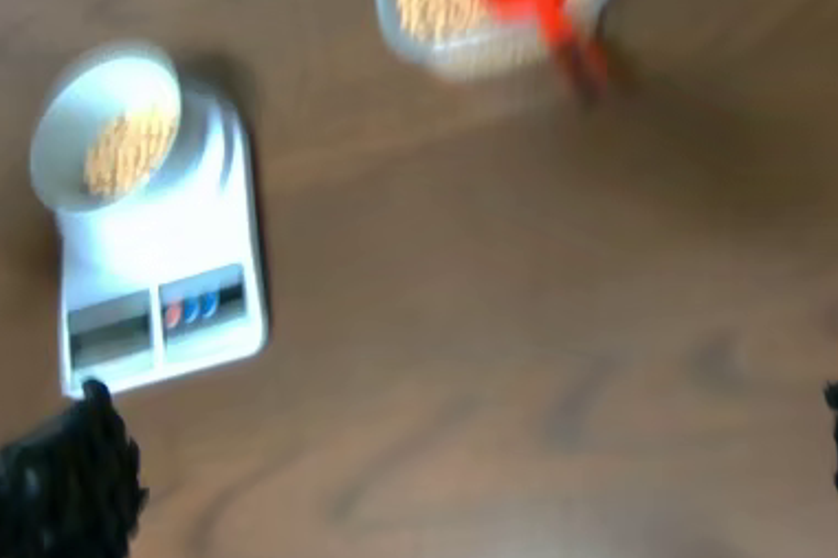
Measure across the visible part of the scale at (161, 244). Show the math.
Physical size ≈ 14.8 cm
Edges: (59, 226), (254, 197)
Size in the image = √((254 − 59)² + (226 − 197)²) = 197 px
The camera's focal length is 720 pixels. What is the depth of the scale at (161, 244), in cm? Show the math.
Distance from the camera = focal length × physical size / size in the image = 720 × 14.8 / 197 = 54.1 cm
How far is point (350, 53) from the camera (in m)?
0.567
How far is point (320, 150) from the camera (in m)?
0.538
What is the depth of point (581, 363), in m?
0.429
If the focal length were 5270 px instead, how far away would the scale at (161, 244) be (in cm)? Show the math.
Distance from the camera = focal length × physical size / size in the image = 5270 × 14.8 / 197 = 395.9 cm
